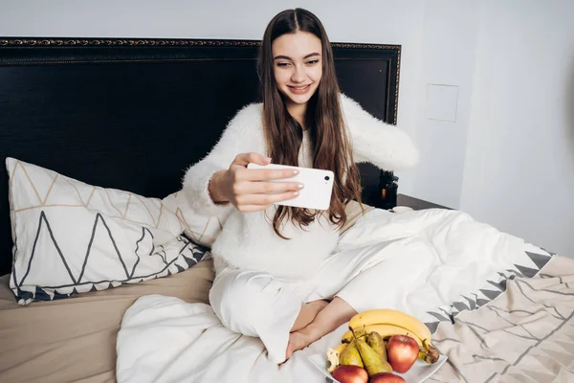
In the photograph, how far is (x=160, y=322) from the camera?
114 cm

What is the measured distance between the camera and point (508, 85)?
7.85 feet

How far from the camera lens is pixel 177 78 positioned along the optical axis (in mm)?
1592

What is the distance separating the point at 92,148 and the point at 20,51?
1.12ft

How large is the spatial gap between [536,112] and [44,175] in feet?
7.54

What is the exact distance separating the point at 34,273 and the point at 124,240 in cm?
25

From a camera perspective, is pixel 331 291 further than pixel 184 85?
No

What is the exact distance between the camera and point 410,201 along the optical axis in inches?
89.2

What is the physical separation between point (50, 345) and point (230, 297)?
0.44 metres

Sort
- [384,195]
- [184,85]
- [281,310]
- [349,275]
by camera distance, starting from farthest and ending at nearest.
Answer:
[384,195] > [184,85] > [349,275] > [281,310]

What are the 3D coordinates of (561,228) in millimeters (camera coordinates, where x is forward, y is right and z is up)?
(2412, 1474, -198)

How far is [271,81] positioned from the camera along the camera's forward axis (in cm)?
134

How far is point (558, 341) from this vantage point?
1099 millimetres

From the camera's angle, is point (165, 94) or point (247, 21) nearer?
point (165, 94)

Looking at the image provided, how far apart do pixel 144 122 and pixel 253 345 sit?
0.87m

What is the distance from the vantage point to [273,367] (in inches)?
40.3

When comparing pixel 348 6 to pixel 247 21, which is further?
pixel 348 6

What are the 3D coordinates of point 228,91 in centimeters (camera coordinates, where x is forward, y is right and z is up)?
(172, -23, 38)

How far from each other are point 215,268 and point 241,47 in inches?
33.5

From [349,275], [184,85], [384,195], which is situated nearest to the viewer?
[349,275]

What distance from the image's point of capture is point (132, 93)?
1.51 metres

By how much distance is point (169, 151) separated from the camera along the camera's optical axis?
5.34 ft

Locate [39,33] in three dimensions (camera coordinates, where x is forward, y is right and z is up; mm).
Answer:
(1421, -783, 499)
